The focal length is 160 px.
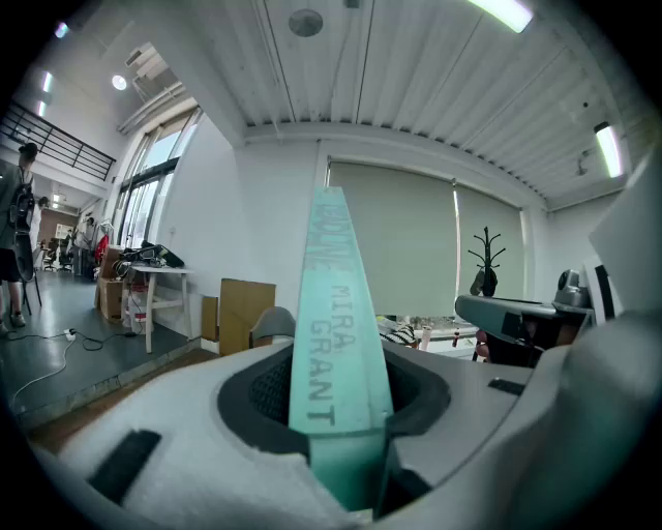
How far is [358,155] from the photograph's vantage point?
1606 millimetres

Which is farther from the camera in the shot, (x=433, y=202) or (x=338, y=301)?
(x=433, y=202)

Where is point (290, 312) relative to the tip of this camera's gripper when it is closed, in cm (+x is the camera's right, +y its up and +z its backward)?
(-41.3, -43.1, -137.5)

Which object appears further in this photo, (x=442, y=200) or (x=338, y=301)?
(x=442, y=200)

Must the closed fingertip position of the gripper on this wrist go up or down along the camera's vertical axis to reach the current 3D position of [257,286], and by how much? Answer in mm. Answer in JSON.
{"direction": "down", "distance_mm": 177}

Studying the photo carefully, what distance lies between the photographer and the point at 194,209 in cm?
159.1

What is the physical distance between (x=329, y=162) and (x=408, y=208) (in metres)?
1.118

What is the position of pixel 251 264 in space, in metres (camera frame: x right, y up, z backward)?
(-0.827, -0.010, -1.530)

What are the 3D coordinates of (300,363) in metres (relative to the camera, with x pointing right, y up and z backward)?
(-0.014, -0.046, -0.063)

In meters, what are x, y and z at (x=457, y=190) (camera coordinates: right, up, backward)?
(1.765, 1.012, -1.701)

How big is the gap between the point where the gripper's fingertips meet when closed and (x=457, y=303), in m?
0.137

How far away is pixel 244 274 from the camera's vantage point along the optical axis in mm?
1523

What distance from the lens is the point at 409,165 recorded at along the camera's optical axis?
159.7 centimetres

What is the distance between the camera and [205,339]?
1.401m

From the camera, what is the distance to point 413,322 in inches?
67.06

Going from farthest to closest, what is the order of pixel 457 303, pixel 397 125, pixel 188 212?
pixel 188 212 → pixel 397 125 → pixel 457 303

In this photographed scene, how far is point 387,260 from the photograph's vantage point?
1699 mm

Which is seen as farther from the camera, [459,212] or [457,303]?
[459,212]

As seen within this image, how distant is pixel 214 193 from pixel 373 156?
2.001 meters

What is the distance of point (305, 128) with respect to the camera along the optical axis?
1492mm

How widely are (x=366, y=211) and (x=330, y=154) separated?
0.824 meters

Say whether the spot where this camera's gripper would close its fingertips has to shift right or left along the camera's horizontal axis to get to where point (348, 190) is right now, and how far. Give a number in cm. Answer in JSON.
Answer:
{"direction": "right", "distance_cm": 19.5}

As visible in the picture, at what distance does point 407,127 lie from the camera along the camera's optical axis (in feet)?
4.664

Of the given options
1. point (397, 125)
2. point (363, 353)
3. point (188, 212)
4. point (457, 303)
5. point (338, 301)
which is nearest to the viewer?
point (363, 353)

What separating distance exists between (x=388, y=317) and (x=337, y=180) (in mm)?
1719

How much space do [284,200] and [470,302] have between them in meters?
1.731

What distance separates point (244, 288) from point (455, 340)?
108.46 inches
